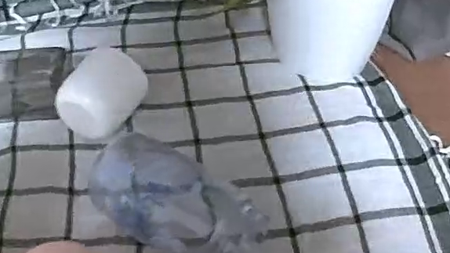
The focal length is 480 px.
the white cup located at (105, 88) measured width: 3.2 inches.
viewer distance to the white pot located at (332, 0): 15.3 inches.
